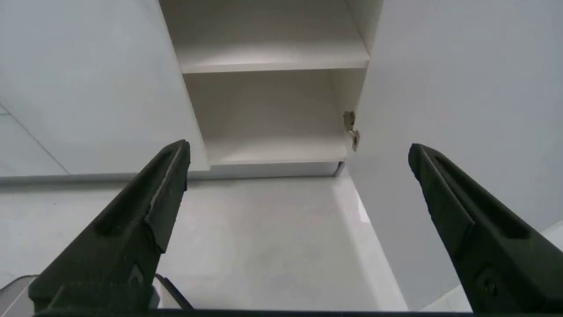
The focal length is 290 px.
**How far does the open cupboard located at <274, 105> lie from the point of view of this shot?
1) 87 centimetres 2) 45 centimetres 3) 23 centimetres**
1

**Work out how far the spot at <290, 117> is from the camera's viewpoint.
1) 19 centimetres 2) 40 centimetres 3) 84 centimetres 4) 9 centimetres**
3

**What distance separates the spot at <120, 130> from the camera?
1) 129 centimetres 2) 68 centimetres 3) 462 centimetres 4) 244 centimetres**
2

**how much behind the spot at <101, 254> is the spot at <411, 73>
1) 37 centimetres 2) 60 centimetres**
1

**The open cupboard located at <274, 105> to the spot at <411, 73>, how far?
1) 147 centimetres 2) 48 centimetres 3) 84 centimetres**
2

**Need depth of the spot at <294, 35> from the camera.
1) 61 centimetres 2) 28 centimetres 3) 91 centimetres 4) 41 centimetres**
1

